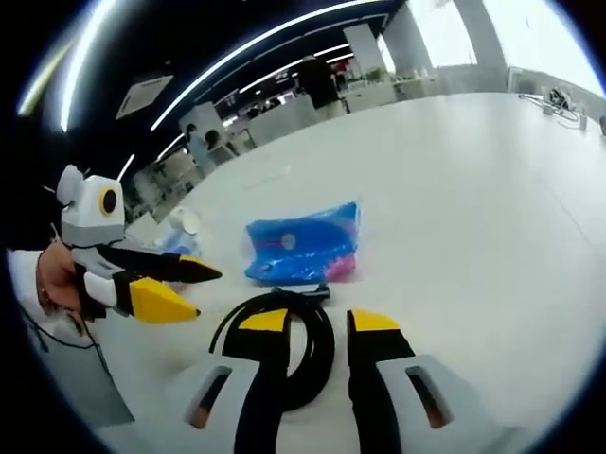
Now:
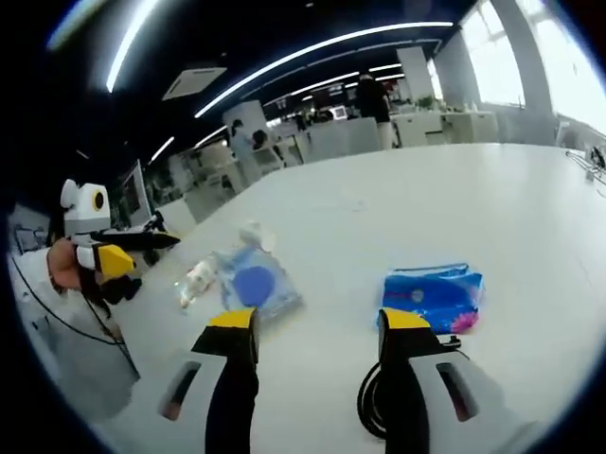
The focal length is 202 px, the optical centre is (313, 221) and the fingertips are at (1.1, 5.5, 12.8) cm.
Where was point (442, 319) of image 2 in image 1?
[314, 265]
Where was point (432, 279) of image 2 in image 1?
[301, 220]
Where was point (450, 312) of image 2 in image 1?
[325, 257]
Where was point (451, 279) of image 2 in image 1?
[323, 217]
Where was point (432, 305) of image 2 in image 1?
[306, 250]
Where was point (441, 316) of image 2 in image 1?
[314, 262]
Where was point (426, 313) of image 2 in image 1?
[298, 260]
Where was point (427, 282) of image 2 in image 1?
[296, 224]
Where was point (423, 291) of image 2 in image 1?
[295, 236]
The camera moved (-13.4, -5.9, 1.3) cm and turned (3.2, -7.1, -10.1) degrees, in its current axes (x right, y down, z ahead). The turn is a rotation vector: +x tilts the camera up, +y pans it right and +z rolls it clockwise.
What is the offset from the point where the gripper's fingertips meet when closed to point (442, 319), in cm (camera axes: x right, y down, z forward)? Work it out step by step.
Same point in image 1: (314, 265)
Lens distortion: too large to triangulate
Estimated depth ≈ 17.9 cm
Right of the camera ≈ 15.1 cm
Down from the camera ≈ 11.5 cm
Offset = (right, down, depth) - fingertips = (15.1, 11.5, 17.9) - (1.1, 5.5, 12.8) = (14.0, 6.0, 5.1) cm
If I closed now, would that point be between the fingertips? no
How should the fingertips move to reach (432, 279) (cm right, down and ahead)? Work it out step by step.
Same point in image 1: (301, 220)
Lens distortion: too large to triangulate
Estimated depth ≈ 20.8 cm
Right of the camera ≈ 14.5 cm
Down from the camera ≈ 7.2 cm
Offset = (right, down, depth) - fingertips = (14.5, 7.2, 20.8) - (1.1, 5.5, 12.8) = (13.4, 1.7, 8.0) cm
If I closed now, would that point be between the fingertips? no
